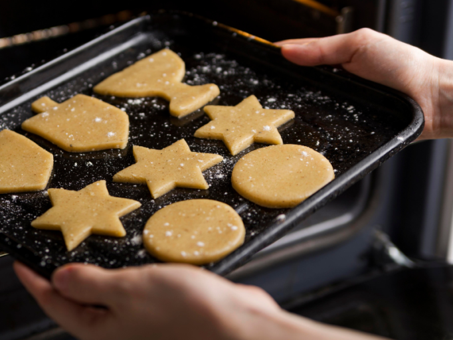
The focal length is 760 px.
- 3D dist the star-shaped cookie dough at pixel (x=85, y=214) to the round cookie dough at pixel (x=281, y=175): 13.9 cm.
- depth of the raw cookie dough at pixel (x=159, y=83): 64.3 cm.
- foreground pick, the point at (x=130, y=2) vs the star-shaped cookie dough at pixel (x=85, y=214): The star-shaped cookie dough at pixel (x=85, y=214).
- depth to the round cookie dough at pixel (x=281, y=175): 52.9 cm.
- estimated depth of the point at (x=162, y=29): 72.3 cm.
- d(the raw cookie dough at pixel (x=159, y=83), the point at (x=130, y=2)): 18.6 cm.
- the point at (x=162, y=29)–the point at (x=165, y=64) distance: 6.9 cm.
